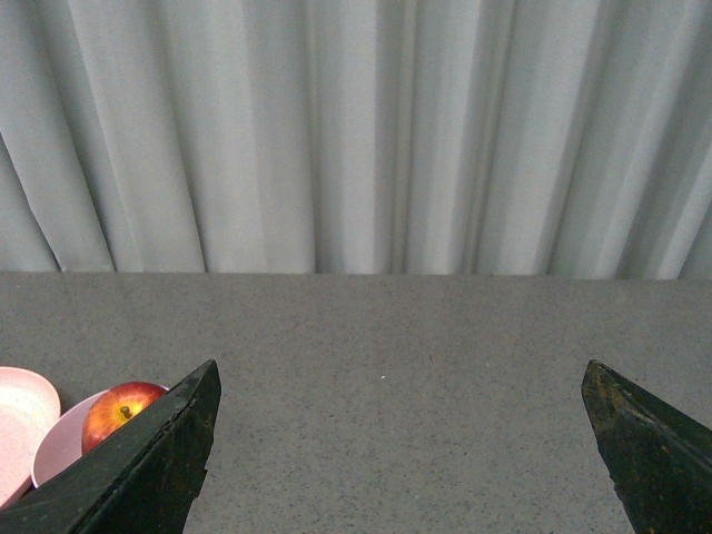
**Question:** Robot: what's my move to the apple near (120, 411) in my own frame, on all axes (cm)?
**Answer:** Left: 18.6 cm; down: 18.7 cm; forward: 15.8 cm

